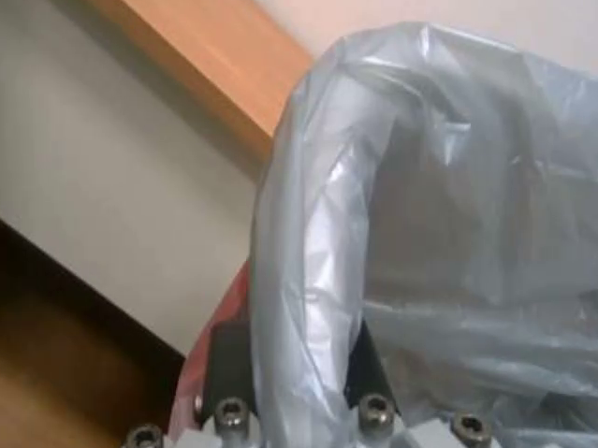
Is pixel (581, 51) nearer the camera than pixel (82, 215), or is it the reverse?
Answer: Pixel (82, 215)
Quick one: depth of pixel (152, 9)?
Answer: About 29.1 centimeters
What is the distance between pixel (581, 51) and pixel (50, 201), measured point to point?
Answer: About 63.9 centimeters
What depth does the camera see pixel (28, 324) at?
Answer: About 52.9 centimeters
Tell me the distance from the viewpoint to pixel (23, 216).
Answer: About 32.4 centimeters
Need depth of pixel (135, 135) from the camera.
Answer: About 30.6 centimeters
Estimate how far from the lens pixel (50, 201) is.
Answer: About 32.0 centimeters
